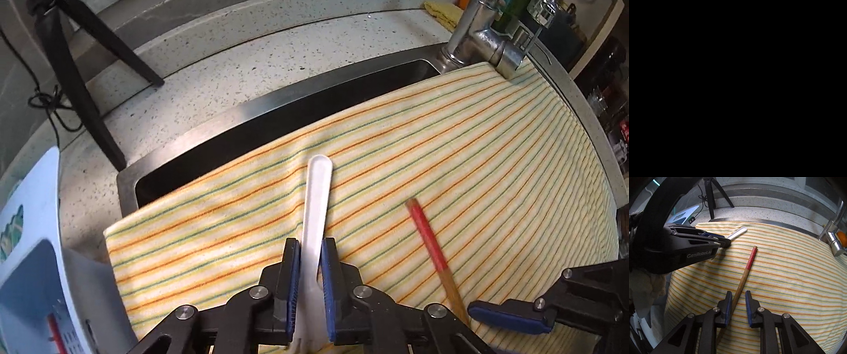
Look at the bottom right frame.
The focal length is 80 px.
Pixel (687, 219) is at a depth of 16.4 cm.
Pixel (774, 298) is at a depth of 11.2 cm.
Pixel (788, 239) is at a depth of 14.1 cm.
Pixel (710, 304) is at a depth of 12.5 cm.
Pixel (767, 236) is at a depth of 15.4 cm.
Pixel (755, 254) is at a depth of 14.2 cm.
